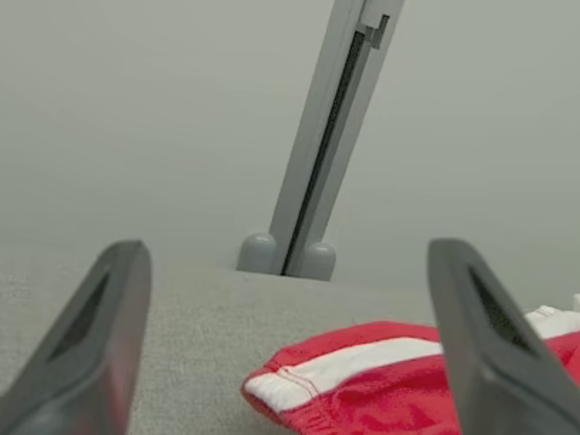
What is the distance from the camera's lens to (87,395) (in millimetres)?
79

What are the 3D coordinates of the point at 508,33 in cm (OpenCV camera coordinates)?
(22.7, -19.2, 72.4)

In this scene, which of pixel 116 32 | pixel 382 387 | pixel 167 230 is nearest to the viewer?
pixel 382 387

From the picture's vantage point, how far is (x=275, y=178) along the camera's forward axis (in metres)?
0.751

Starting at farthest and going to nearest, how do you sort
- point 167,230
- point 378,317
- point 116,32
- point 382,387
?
1. point 167,230
2. point 116,32
3. point 378,317
4. point 382,387

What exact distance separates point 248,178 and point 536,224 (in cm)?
35.8

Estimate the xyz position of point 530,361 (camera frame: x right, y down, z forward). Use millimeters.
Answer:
(28, 17, 80)

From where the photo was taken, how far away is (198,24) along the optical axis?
2.157 feet

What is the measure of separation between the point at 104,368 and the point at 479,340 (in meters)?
0.044

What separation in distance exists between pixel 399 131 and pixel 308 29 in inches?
6.08

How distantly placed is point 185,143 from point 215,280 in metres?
0.310

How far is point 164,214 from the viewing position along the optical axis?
744 millimetres

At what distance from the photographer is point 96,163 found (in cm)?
70.2

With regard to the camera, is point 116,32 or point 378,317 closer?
point 378,317

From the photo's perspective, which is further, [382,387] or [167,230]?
[167,230]

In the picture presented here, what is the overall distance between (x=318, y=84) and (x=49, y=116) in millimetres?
265

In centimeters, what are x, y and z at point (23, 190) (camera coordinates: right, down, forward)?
(-26.4, -2.7, 70.0)

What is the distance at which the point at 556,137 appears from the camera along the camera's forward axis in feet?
2.595

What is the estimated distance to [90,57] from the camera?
2.138ft

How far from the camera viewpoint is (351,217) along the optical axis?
0.795 m

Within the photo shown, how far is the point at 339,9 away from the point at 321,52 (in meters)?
0.045

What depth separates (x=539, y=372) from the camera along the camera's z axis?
3.08 inches

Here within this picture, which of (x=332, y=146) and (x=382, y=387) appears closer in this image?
(x=382, y=387)
